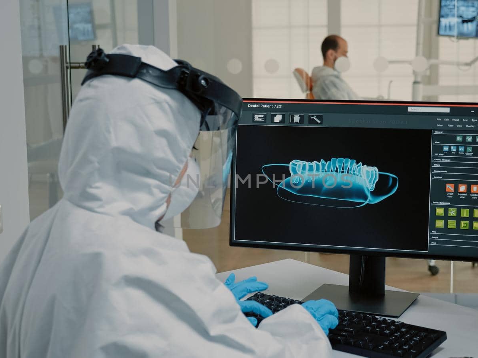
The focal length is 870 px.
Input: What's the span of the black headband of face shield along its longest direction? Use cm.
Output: about 25 centimetres
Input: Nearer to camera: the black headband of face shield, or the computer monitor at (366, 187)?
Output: the black headband of face shield
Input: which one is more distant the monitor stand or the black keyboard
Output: the monitor stand
